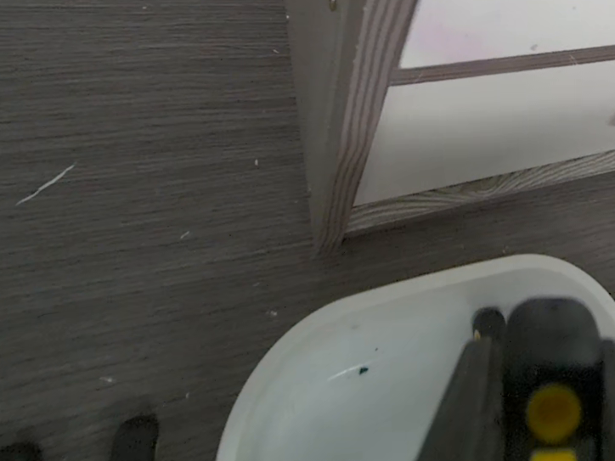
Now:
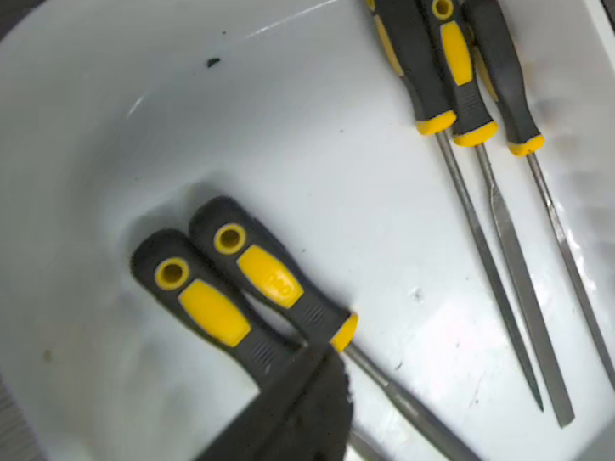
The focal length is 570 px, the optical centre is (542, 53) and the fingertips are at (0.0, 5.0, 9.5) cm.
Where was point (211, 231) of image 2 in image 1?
out of view
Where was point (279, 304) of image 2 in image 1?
out of view
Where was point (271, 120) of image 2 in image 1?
[384, 422]
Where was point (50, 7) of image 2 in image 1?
[295, 329]
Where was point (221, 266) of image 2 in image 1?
out of view
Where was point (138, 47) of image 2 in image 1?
[327, 351]
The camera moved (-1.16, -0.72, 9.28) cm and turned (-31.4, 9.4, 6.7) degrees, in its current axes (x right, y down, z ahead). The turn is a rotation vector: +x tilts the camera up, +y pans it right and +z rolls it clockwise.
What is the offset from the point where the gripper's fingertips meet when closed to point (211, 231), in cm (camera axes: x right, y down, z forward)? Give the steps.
In image 1: out of view, so can't triangulate
Depth ≈ 16.8 cm
Right of the camera ≈ -9.8 cm
Down from the camera ≈ 4.9 cm
Offset = (right, down, depth) - fingertips = (-9.8, 4.9, 16.8) - (0.0, 5.0, 9.5) = (-9.8, -0.1, 7.3) cm
Would the fingertips close on that exact spot? no
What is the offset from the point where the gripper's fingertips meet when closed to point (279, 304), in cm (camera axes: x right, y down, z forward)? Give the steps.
In image 1: out of view, so can't triangulate
Depth ≈ 17.3 cm
Right of the camera ≈ -8.0 cm
Down from the camera ≈ 7.2 cm
Offset = (right, down, depth) - fingertips = (-8.0, 7.2, 17.3) - (0.0, 5.0, 9.5) = (-8.0, 2.2, 7.8) cm
Would the fingertips close on that exact spot? no
